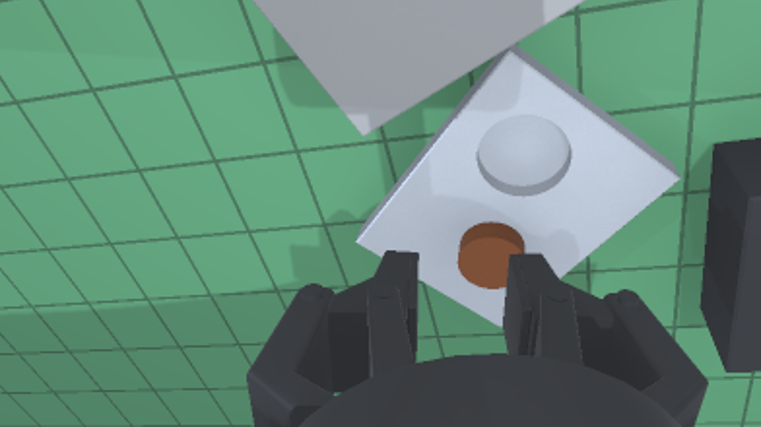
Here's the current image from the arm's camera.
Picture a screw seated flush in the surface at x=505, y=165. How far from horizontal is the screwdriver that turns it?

90 degrees.

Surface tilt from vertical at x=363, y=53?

90 degrees.

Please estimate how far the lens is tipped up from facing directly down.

38 degrees.

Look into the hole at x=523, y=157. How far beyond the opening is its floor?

0.6 cm.

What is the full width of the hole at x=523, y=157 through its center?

2.6 cm.

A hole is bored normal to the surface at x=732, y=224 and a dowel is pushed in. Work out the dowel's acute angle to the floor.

0 degrees.

